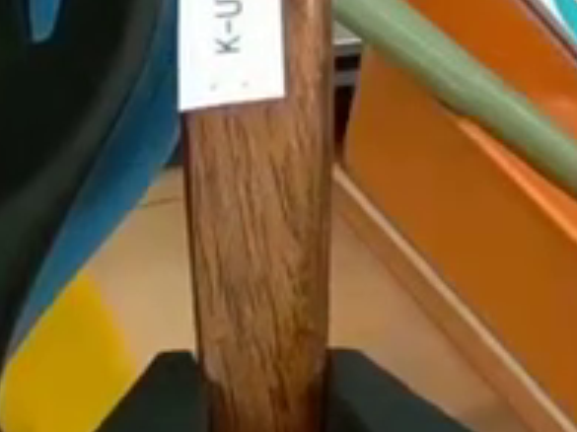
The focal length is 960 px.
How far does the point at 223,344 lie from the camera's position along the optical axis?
0.097m

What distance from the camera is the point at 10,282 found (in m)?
0.097

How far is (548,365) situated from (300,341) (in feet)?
0.429

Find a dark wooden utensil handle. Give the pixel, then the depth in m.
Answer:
[255,223], 0.100 m

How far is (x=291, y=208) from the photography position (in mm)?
100

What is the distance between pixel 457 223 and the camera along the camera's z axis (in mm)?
228

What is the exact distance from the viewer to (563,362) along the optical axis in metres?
0.210

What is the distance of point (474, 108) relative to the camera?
0.217 m

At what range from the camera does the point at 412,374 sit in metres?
0.228

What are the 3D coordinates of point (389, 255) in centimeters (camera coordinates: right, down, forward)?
(2.5, 1.0, 25.0)

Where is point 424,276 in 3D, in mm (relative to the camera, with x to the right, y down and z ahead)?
(33, 15, 241)

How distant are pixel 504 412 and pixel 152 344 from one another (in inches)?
3.29

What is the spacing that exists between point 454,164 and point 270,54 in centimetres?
12.6

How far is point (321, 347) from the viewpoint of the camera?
0.323 feet
